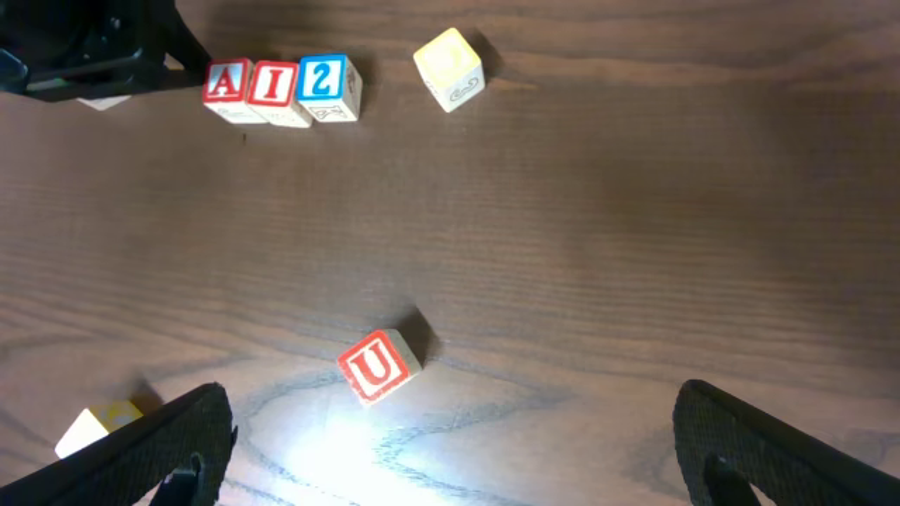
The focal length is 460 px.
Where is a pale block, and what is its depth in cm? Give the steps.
Position in the image: (273, 104)
Endpoints: (279, 62), (279, 125)
Span in pixels = 125 - 62 = 63 px
Real span ≈ 3.8 cm
Distance from the camera = focal length · real span / span in pixels = 460 · 3.8 / 63 = 27.7 cm
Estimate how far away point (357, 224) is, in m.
0.287
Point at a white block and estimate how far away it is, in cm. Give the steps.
Position in the image: (329, 89)
Endpoints: (329, 55), (329, 121)
Span in pixels = 121 - 55 = 66 px
Real span ≈ 4.0 cm
Distance from the camera = focal length · real span / span in pixels = 460 · 4.0 / 66 = 27.9 cm
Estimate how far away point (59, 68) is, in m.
0.203
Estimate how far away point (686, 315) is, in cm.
24.6
